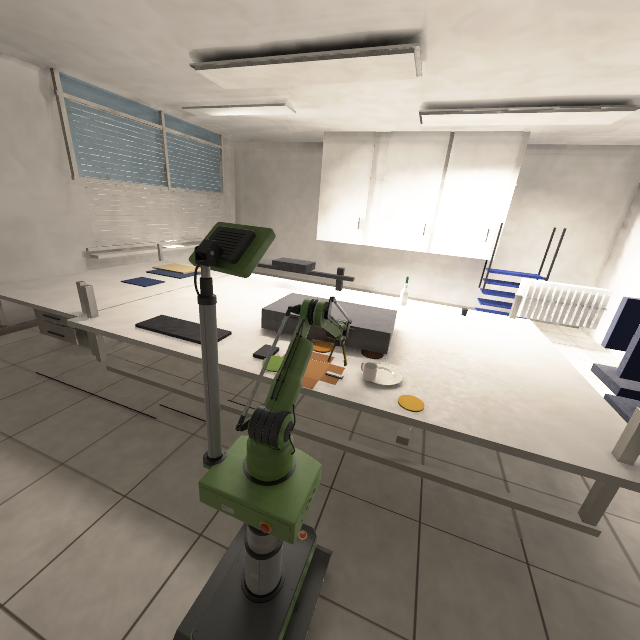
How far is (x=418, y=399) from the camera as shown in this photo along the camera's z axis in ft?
5.740

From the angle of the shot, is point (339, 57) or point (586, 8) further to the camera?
point (339, 57)

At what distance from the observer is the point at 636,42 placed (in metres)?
2.218

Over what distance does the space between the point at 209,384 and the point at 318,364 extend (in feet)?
3.690

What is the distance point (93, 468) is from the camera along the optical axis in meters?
2.040

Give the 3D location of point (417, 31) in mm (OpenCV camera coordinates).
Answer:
(770, -2279, 2304)

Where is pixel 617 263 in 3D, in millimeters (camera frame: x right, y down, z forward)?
(5111, -971, 5011)

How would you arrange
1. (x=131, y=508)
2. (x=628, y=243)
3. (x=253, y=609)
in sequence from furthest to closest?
1. (x=628, y=243)
2. (x=131, y=508)
3. (x=253, y=609)

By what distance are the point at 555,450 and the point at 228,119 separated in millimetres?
6333

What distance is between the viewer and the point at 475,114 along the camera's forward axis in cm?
360.3

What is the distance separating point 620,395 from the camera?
102.19 inches

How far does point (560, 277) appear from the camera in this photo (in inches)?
222.26

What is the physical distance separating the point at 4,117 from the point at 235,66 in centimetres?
290.2

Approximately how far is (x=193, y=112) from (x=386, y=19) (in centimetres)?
370.9

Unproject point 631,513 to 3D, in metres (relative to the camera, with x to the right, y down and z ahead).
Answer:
(2.176, 1.352, 2.038)

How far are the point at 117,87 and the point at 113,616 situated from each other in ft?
18.686

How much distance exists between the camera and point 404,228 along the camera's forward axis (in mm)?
5531

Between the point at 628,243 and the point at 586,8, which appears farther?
the point at 628,243

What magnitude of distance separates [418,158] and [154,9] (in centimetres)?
414.3

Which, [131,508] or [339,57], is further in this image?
[339,57]

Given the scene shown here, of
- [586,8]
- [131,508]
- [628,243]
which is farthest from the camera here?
[628,243]

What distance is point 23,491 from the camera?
6.066 feet

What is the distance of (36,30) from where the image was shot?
276.0 cm
